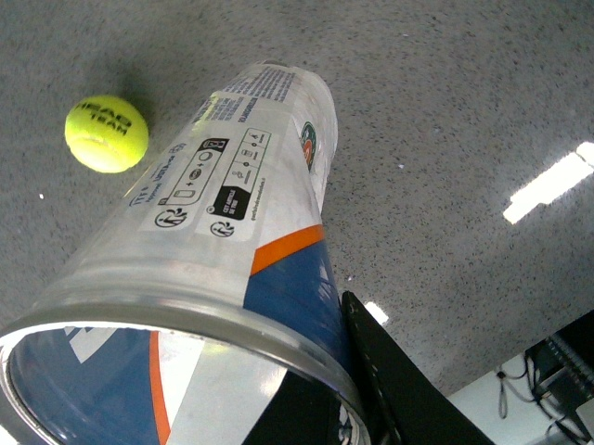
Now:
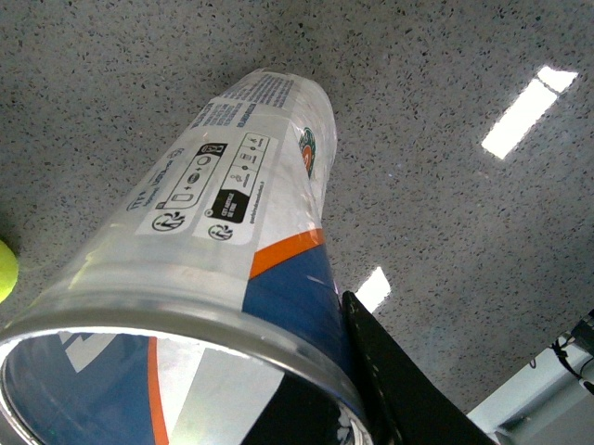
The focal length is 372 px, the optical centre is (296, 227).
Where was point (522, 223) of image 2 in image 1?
[543, 219]
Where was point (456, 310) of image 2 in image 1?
[476, 282]
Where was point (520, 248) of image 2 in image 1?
[537, 240]
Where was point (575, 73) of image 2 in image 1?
out of view
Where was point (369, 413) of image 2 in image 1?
on the gripper
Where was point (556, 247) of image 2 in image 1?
[565, 245]
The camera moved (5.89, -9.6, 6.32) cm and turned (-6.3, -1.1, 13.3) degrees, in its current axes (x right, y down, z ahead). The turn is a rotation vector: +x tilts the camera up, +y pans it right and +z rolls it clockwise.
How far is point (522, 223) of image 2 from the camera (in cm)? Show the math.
In image 1: (543, 219)
Lens distortion: small
Corrected for the turn = (543, 219) rotated by (6.3, 1.1, -13.3) degrees = (544, 118)
Shift in y = 118 - 223 = -105 px
Pixels from centre = 118 - 227 = -109 px
Depth = (focal length · move down - pixels from centre · move ahead) / shift = (372 · (-9.6) - (-109) · 6.32) / (-105) = (-3571.2 - (-688.88)) / (-105) = -2882.32 / (-105) = 27.5 cm
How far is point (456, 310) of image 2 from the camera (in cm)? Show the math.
In image 1: (476, 282)
Lens distortion: small
Corrected for the turn = (476, 282) rotated by (6.3, 1.1, -13.3) degrees = (487, 198)
Shift in y = 198 - 310 = -112 px
Pixels from centre = 198 - 227 = -29 px
Depth = (focal length · move down - pixels from centre · move ahead) / shift = (372 · (-9.6) - (-29) · 6.32) / (-112) = (-3571.2 - (-183.28)) / (-112) = -3387.92 / (-112) = 30.2 cm
